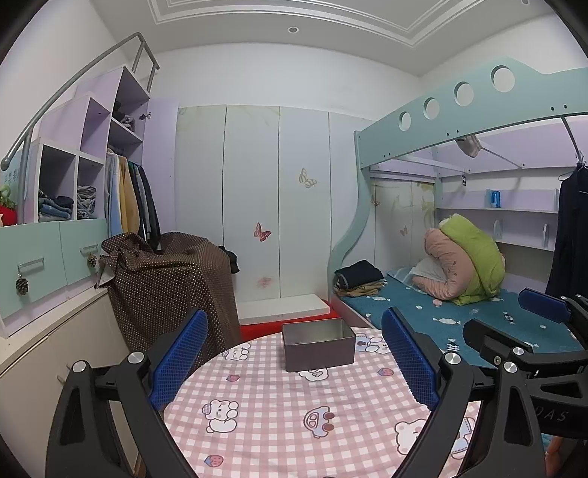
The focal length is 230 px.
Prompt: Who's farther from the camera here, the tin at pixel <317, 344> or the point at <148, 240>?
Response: Farther: the point at <148, 240>

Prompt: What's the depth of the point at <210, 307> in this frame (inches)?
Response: Roughly 33.4 inches.

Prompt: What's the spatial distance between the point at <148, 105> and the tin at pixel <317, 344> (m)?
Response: Around 1.848 meters, point to point.

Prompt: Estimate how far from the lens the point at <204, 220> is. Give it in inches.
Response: I'd say 61.7 inches.

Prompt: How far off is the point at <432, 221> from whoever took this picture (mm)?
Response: Approximately 2009 millimeters.

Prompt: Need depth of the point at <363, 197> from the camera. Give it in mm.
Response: The camera is 1795 millimeters from the point at <363, 197>.

